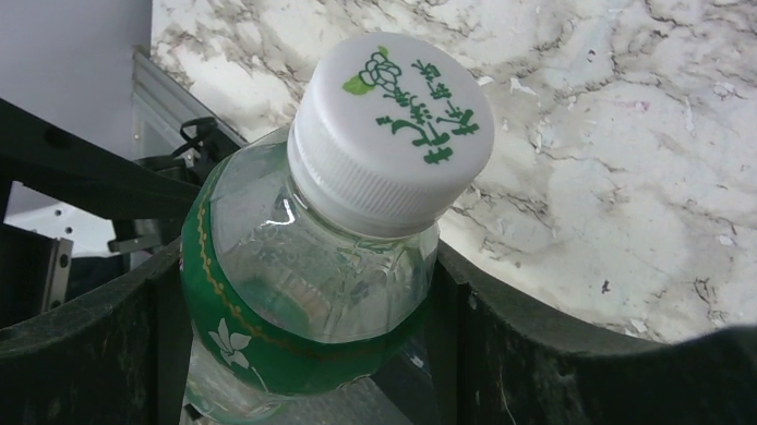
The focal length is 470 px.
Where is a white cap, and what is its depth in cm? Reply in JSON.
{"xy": [393, 125], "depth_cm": 8.0}
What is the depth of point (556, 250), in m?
0.29
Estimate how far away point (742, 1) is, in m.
0.21
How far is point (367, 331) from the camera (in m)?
0.10
